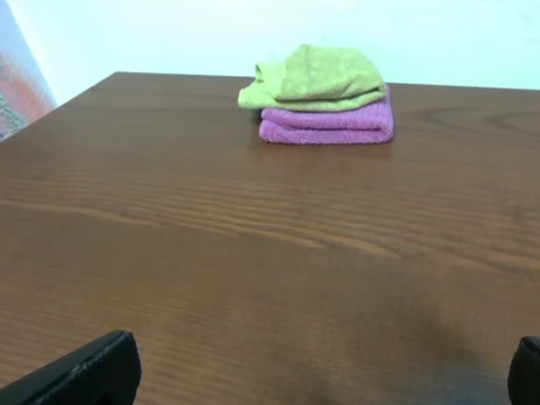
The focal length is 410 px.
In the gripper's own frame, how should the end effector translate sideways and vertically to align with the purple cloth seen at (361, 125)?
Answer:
The gripper should go 4.4 cm to the right and 3.8 cm down.
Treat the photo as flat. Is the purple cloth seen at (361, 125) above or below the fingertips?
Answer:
In the photo, the purple cloth seen at (361, 125) is above the fingertips.
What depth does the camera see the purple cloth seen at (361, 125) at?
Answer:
Approximately 44.1 cm.
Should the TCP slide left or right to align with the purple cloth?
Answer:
My answer: right.
